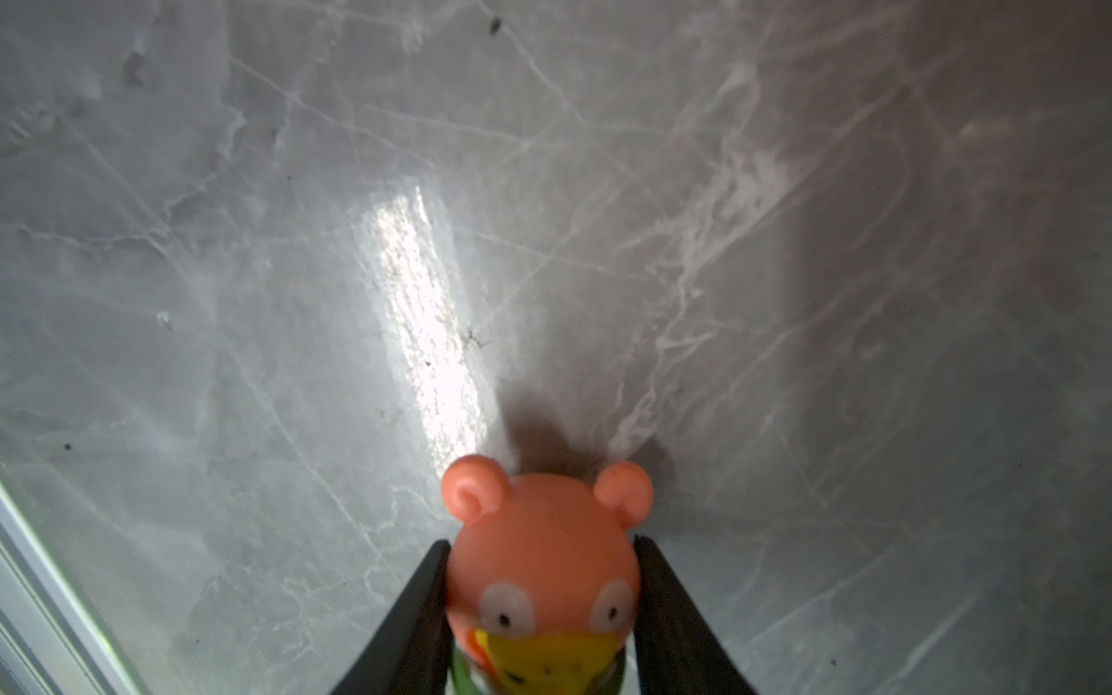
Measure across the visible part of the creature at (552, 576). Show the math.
Real size ≈ 3.9 cm
Opposite edges: (447, 572), (639, 581)
Size in pixels = √((639 − 447)² + (581 − 572)²) = 192 px
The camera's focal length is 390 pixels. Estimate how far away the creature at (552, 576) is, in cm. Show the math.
Distance from the camera = focal length × real size / size in pixels = 390 × 3.9 / 192 = 7.9 cm
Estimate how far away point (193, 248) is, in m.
0.096
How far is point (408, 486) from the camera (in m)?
0.109
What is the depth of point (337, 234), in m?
0.090
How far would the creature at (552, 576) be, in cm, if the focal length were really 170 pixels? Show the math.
Distance from the camera = focal length × real size / size in pixels = 170 × 3.9 / 192 = 3.5 cm
